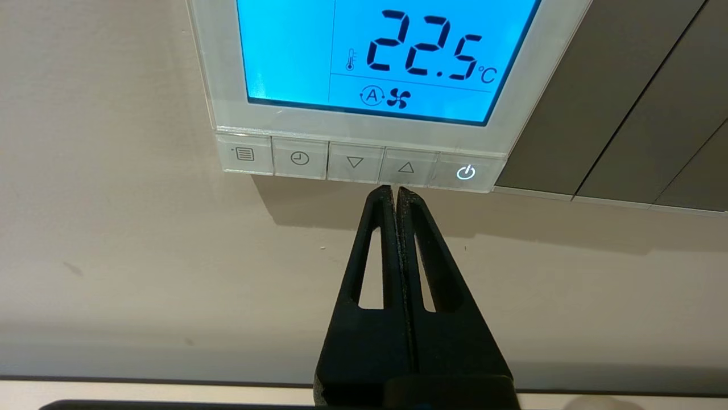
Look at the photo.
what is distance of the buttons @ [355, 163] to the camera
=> 11.2 centimetres.
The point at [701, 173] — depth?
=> 11.7 centimetres.
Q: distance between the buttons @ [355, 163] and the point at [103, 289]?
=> 17.1 centimetres.
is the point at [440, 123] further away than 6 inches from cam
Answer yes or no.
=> No.
